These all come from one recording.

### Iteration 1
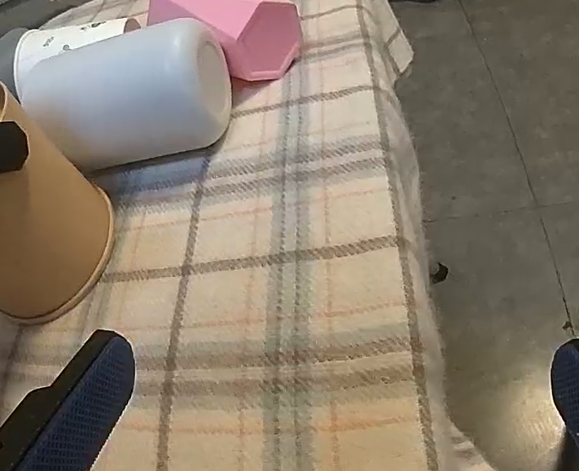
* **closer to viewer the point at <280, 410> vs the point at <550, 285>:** The point at <280, 410>

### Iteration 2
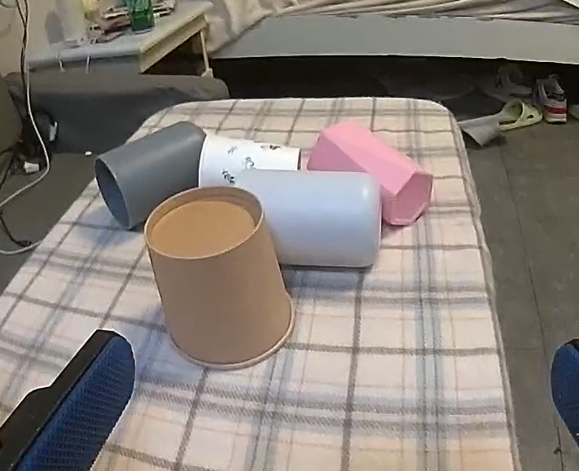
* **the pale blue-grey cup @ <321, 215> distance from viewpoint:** 34 cm
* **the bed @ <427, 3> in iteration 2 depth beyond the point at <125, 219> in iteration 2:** 94 cm
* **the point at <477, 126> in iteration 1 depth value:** 93 cm
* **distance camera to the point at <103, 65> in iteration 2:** 117 cm
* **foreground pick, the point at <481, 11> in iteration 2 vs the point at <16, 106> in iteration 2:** The point at <16, 106> in iteration 2
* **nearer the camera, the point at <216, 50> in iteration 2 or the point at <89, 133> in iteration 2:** The point at <89, 133> in iteration 2
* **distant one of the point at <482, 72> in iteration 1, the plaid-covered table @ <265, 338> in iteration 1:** The point at <482, 72> in iteration 1
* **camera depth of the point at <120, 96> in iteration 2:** 96 cm
